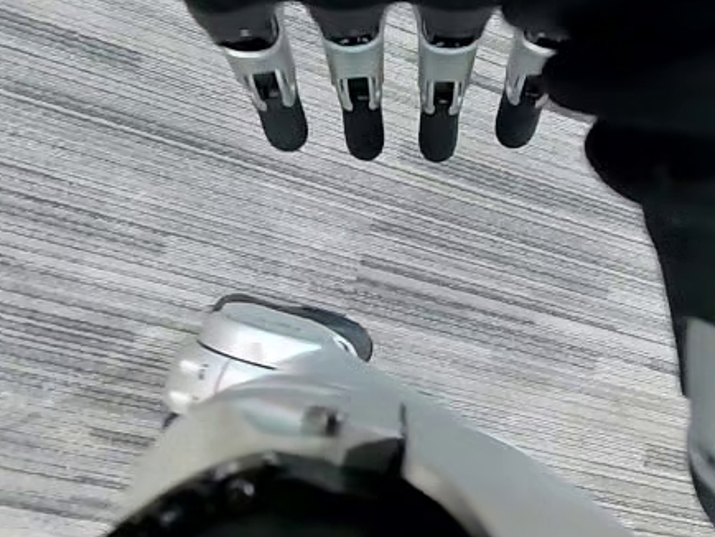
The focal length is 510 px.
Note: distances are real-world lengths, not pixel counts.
**Question:** Calculate the distance from the spot at pixel column 437, row 364 to the spot at pixel column 78, row 498. A rough figure will do.
**Answer:** 39 cm.

**Question:** Tell me the distance from the viewpoint to the spot at pixel column 78, row 498. A rough figure will do.
**Answer:** 58 cm.

**Question:** Could you estimate how far the spot at pixel column 437, row 364 is from the camera? A rough figure will do.
**Answer:** 59 cm.

**Question:** Distance from camera: which is greater, the spot at pixel column 271, row 42 or the spot at pixel column 317, row 234?
**Answer:** The spot at pixel column 317, row 234.

**Question:** Estimate the camera's range to the spot at pixel column 101, row 475. A rough figure will do.
**Answer:** 58 cm.

**Question:** How far from the camera would you say the spot at pixel column 261, row 468 is? A rough figure will do.
**Answer:** 14 cm.

**Question:** How much distance separates the camera from the spot at pixel column 620, row 351? A rough figure will do.
**Answer:** 60 cm.

